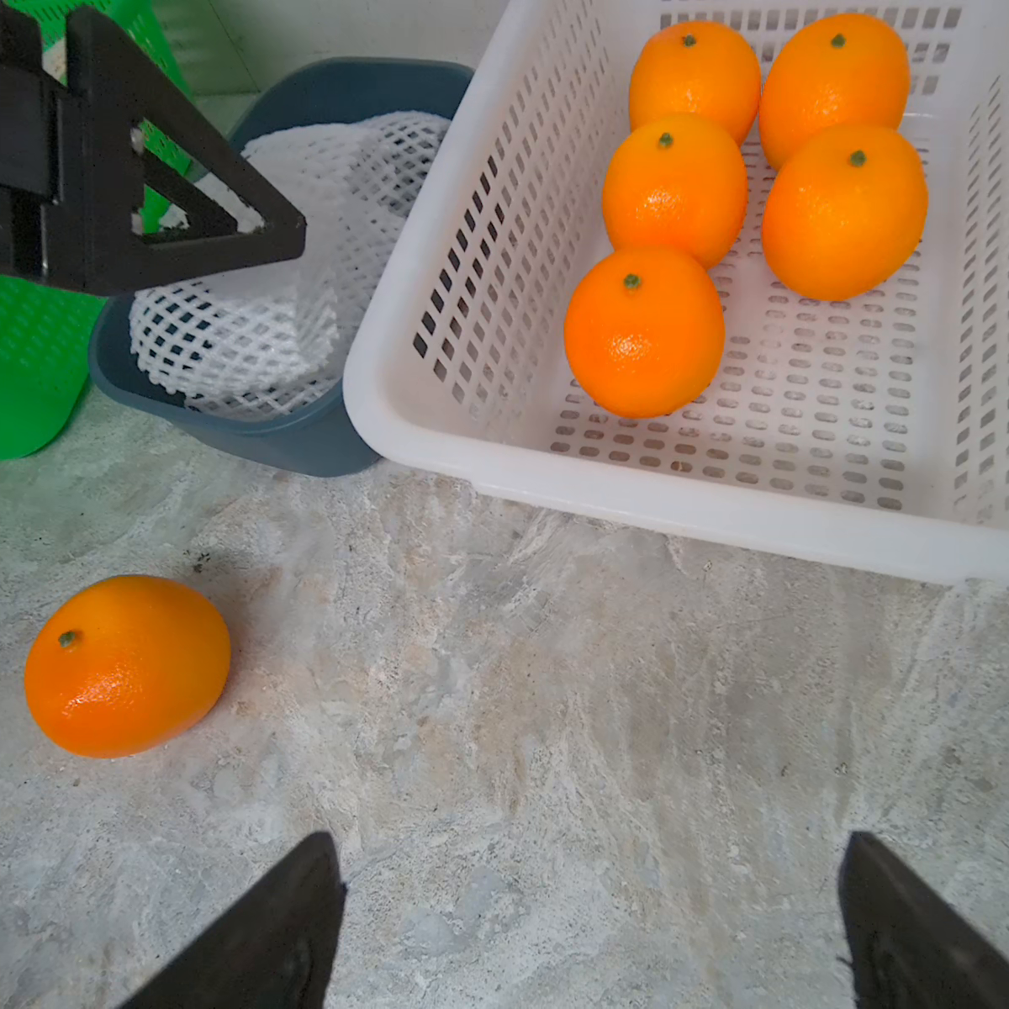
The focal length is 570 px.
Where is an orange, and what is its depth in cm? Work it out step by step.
Pixel: (127, 667)
Endpoints: (87, 587), (164, 741)
Apparent size = sqrt((164 - 87)^2 + (741 - 587)^2) = 172 px
Physical size: about 7.2 cm
Distance from the camera = focal length * physical size / apparent size = 570 * 7.2 / 172 = 23.9 cm
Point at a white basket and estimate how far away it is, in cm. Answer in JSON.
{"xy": [990, 422], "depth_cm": 23.6}
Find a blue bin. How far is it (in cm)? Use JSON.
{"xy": [312, 443], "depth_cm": 27.7}
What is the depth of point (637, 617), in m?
0.265
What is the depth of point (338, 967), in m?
0.232
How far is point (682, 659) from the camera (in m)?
0.255
